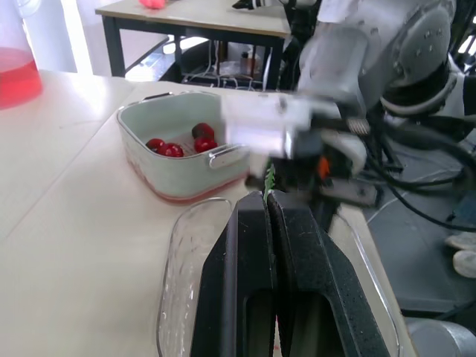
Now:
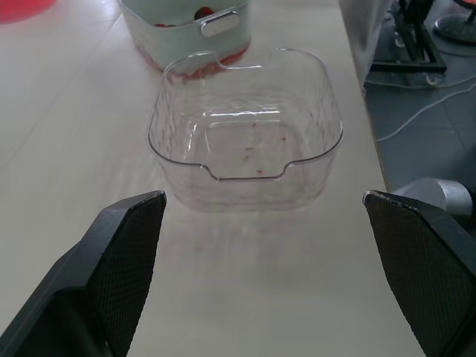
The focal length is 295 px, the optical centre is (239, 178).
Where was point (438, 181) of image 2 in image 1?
[447, 328]
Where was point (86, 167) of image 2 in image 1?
[51, 334]
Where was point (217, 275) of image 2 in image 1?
out of view
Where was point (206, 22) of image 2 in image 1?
[215, 156]
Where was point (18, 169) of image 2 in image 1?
out of view
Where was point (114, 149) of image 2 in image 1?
[93, 303]
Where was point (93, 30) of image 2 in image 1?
[78, 130]
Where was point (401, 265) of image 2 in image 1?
on the gripper
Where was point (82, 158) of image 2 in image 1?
[47, 317]
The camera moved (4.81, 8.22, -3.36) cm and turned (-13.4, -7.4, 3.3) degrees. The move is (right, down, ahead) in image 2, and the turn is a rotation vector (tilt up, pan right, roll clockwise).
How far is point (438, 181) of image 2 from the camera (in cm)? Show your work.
Same point in image 1: (447, 328)
Lens distortion: small
Without the rotation = (447, 328) rotated by (13.4, 7.4, -3.3) degrees = (495, 247)
Disparity in y = 247 - 181 = 66 px
Pixels from centre = 247 - 178 = 69 px
Depth = (focal length * move down - pixels from centre * move ahead) / disparity = (295 * 8.22 - 69 * (-3.36)) / 66 = (2424.9 - (-231.84)) / 66 = 2656.74 / 66 = 40.3 cm
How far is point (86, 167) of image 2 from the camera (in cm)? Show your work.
Same point in image 1: (51, 334)
Lens distortion: small
Without the rotation = (51, 334) rotated by (13.4, 7.4, -3.3) degrees = (120, 255)
Disparity in y = 255 - 167 = 88 px
Pixels from centre = 255 - 178 = 77 px
Depth = (focal length * move down - pixels from centre * move ahead) / disparity = (295 * 8.22 - 77 * (-3.36)) / 88 = (2424.9 - (-258.72)) / 88 = 2683.62 / 88 = 30.5 cm
